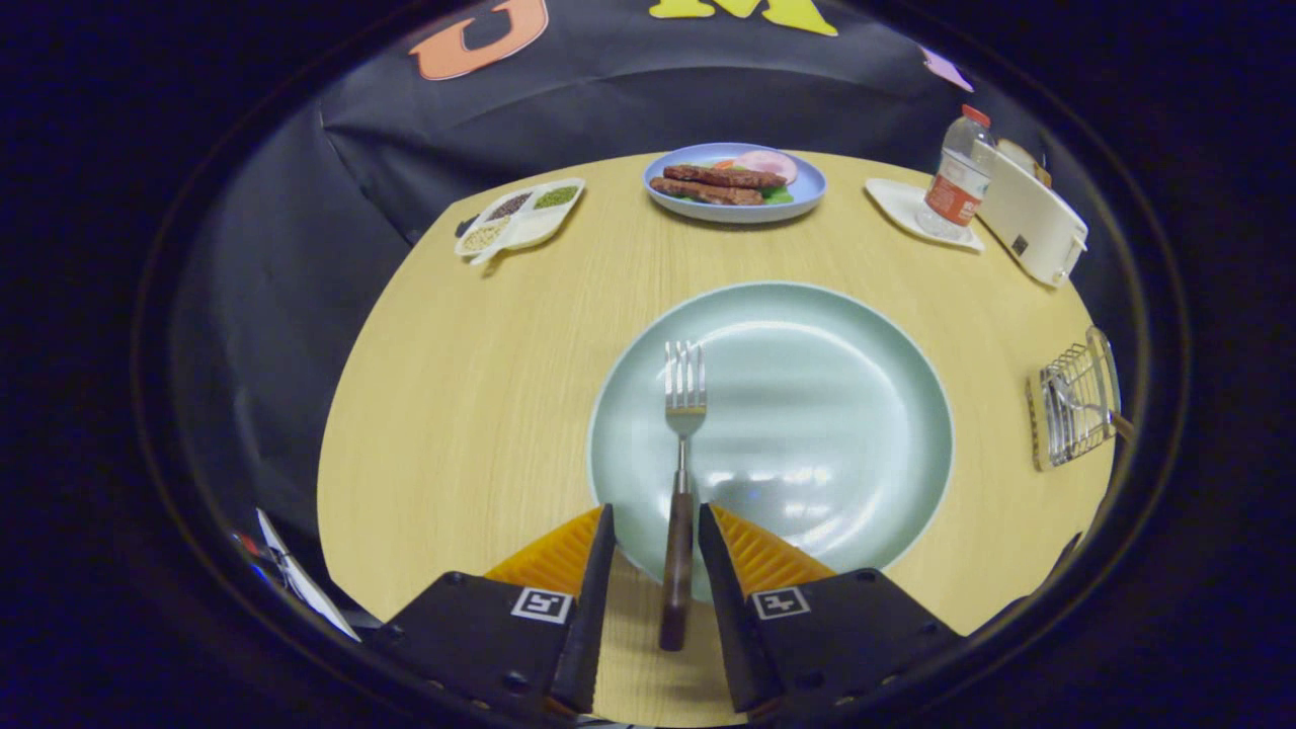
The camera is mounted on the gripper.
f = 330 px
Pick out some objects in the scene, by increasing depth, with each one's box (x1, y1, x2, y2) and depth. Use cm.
light green plate: [587, 281, 954, 581]; 17.9 cm
blue plate: [643, 143, 826, 224]; 29.2 cm
ham slice: [733, 150, 798, 185]; 31.8 cm
white divided tray: [455, 178, 585, 264]; 32.9 cm

